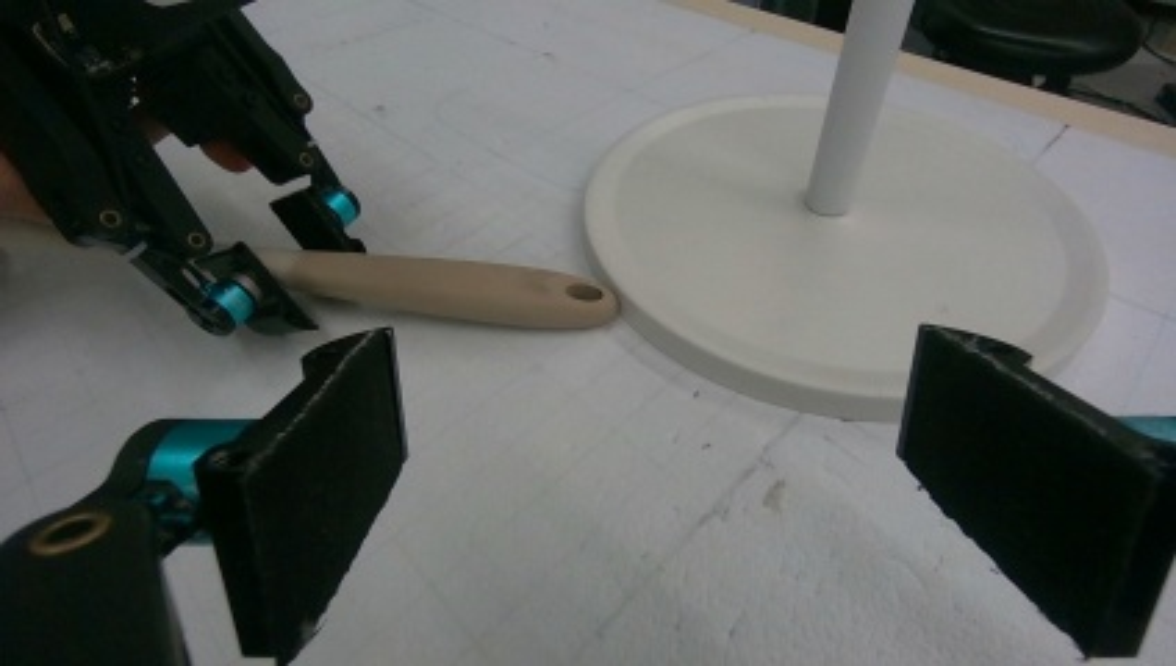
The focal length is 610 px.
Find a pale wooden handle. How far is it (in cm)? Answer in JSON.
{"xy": [445, 289], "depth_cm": 21.6}
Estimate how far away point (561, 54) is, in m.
0.398
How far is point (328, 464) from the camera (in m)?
0.076
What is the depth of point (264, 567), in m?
0.064
